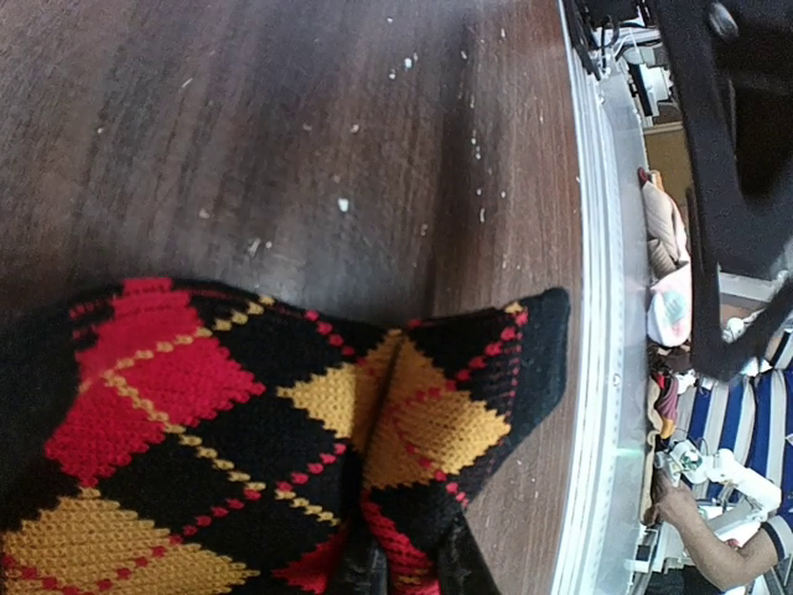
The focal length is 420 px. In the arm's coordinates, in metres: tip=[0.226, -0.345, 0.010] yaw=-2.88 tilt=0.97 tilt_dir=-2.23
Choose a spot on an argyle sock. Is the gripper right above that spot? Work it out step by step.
Argyle sock: at (477, 378)
Where the gripper would land: (378, 514)
Offset right in the image ≈ -0.008 m (as if seen from straight overhead; perspective puts the point's pixel right of the landing spot)
Offset up in the image ≈ 0.039 m
Image right, in the arm's axes = (cos(yaw), sin(yaw)) = (cos(-2.88), sin(-2.88)) = (-0.966, -0.259)
Image up, in the arm's axes = (-sin(yaw), cos(yaw)) = (0.259, -0.966)
Move = offset right * image right + offset up * image up = -0.008 * (-0.966, -0.259) + 0.039 * (0.259, -0.966) = (0.018, -0.036) m
New position = tip + move = (0.226, -0.345) + (0.018, -0.036) = (0.244, -0.381) m
Length of the move = sqrt(0.018^2 + (-0.036)^2) = 0.040 m
Lined up (within 0.02 m)? 0.040 >= 0.02, so no
